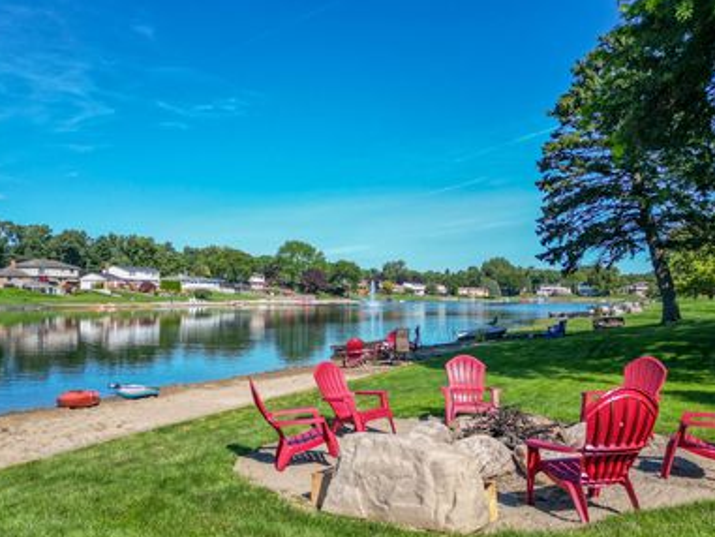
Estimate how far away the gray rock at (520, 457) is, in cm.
657.0
